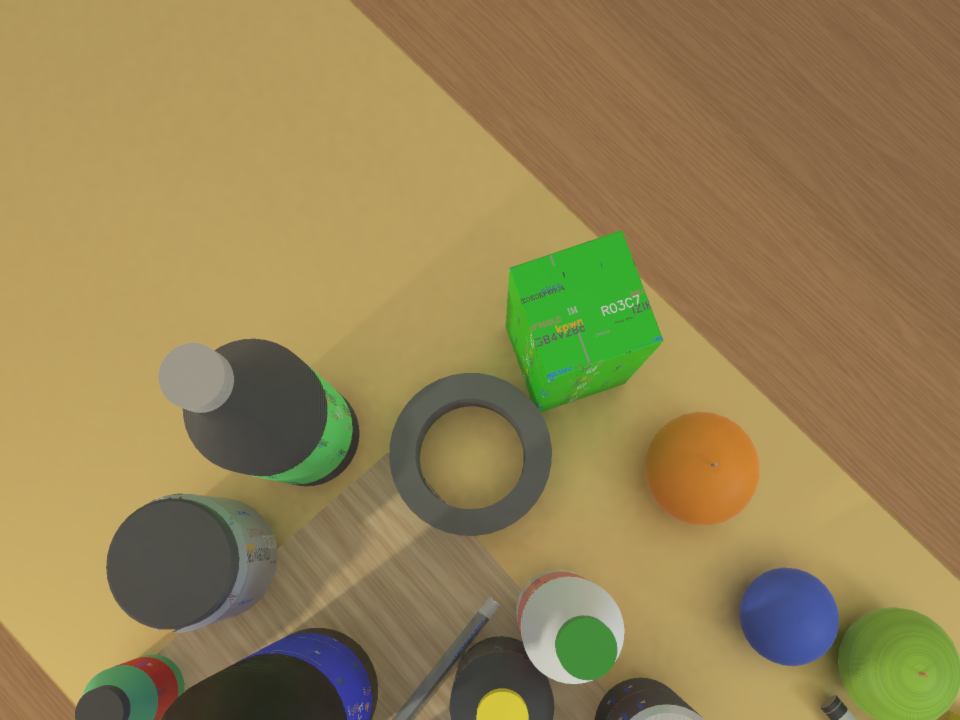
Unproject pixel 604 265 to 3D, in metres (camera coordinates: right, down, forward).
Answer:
(0.072, -0.054, 0.601)

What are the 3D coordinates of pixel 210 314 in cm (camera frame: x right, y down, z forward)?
(-20.2, -3.4, 78.4)

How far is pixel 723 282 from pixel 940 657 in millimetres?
836

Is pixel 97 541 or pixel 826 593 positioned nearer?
pixel 826 593

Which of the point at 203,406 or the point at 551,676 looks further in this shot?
the point at 551,676

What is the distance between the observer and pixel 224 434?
541mm

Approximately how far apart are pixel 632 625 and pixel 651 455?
127mm

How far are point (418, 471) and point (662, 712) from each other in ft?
0.73

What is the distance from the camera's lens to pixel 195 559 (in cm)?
63.7

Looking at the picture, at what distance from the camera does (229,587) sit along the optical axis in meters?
0.64

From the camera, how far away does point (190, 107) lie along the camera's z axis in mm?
810

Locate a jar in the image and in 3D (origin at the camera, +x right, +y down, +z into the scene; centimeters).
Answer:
(190,561), at (-17.7, 12.3, 63.7)

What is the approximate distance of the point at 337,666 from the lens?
63.2 centimetres

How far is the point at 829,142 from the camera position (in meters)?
1.48

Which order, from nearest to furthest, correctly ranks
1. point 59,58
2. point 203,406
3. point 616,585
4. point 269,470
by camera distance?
point 203,406 < point 269,470 < point 616,585 < point 59,58

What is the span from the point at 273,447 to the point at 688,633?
0.35m

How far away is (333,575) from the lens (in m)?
0.75

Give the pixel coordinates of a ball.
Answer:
[789,616]

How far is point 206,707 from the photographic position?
493 mm
